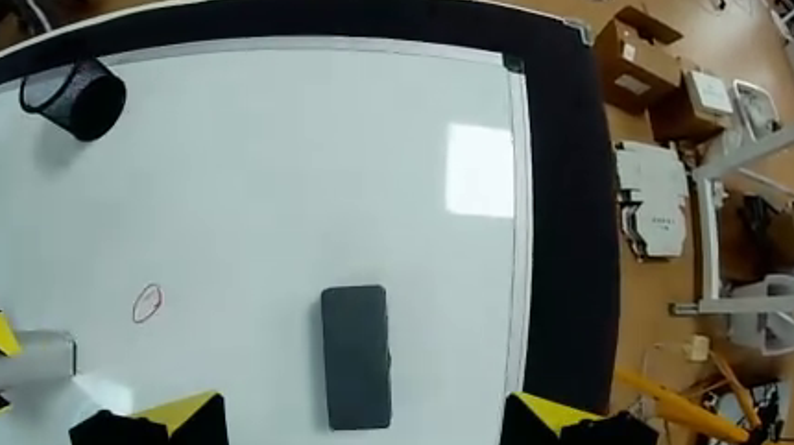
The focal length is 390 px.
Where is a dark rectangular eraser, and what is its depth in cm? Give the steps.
Pixel: (357, 355)
Edge pixels: (353, 288), (359, 430)
Span in pixels = √((359 − 353)² + (430 − 288)²) = 142 px
Actual span ≈ 10.9 cm
Depth = focal length × actual span / span in pixels = 390 × 10.9 / 142 = 29.9 cm
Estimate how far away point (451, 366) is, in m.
0.316
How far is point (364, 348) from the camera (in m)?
0.285
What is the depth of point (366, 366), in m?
0.283
